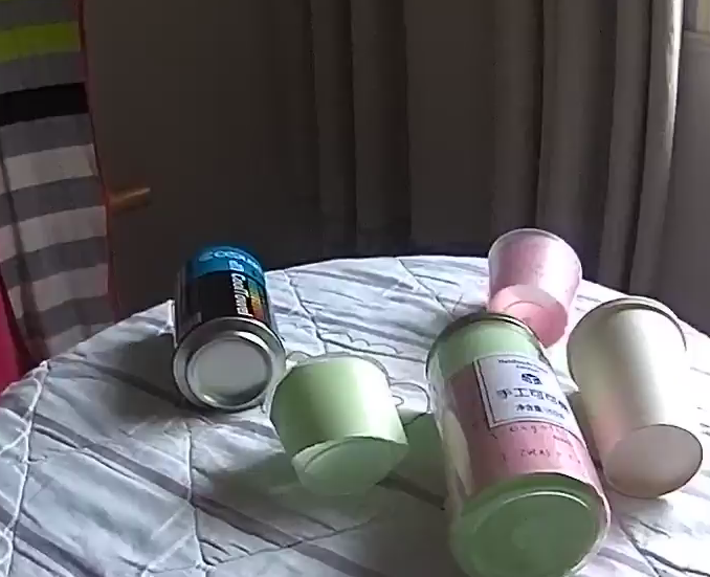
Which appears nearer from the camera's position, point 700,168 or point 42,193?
point 700,168

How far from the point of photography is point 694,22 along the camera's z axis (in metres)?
0.778

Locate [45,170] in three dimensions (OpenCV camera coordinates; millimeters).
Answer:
(-492, -216, 962)

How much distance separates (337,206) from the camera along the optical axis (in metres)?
1.363

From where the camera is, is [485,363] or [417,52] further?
[417,52]

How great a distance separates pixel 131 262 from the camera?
1.419 meters

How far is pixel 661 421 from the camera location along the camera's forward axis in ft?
0.887

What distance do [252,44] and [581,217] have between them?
886mm

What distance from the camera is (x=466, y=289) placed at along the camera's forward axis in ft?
1.647

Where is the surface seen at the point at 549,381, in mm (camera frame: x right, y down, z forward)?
(89, 40, 284)

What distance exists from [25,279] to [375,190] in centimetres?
66.8

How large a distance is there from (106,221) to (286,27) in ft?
2.124

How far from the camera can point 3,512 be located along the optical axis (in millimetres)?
287

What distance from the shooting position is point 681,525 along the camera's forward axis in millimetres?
270

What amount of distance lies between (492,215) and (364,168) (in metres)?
0.297

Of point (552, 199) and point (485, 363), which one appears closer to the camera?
point (485, 363)

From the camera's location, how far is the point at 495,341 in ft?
1.025

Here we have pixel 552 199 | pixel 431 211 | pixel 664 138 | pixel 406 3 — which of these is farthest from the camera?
pixel 431 211

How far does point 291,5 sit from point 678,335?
1.265 m

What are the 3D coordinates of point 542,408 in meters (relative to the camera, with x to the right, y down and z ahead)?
(0.079, 0.048, 0.259)

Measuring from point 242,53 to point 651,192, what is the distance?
3.205 ft

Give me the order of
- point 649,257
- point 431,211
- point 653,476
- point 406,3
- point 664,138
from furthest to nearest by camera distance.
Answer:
point 431,211 > point 406,3 > point 649,257 > point 664,138 > point 653,476

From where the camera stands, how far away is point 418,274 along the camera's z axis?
0.528m
